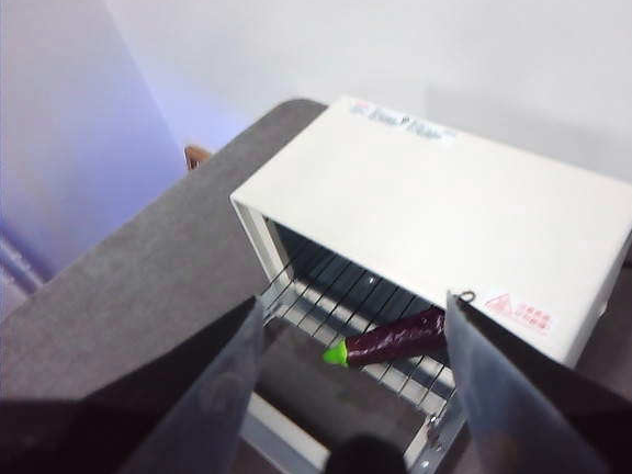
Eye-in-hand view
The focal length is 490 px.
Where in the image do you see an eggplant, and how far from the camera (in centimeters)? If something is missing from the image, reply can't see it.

399,337, 48.3 cm

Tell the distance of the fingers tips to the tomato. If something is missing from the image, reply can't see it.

can't see it

